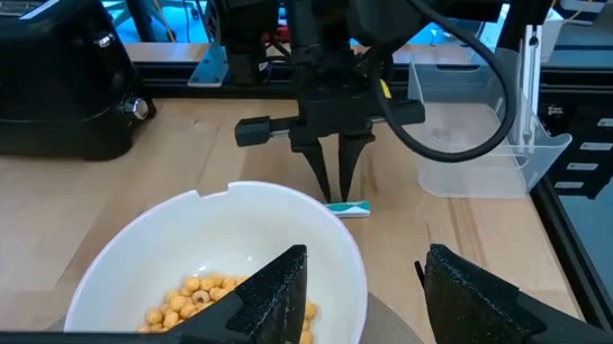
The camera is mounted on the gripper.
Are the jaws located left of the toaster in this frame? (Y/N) N.
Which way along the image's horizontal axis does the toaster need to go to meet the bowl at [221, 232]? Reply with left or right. Right.
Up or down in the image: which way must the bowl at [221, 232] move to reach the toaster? Up.
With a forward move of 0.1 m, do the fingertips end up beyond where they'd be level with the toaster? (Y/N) N.
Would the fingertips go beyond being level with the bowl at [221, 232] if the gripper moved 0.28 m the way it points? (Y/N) Y.
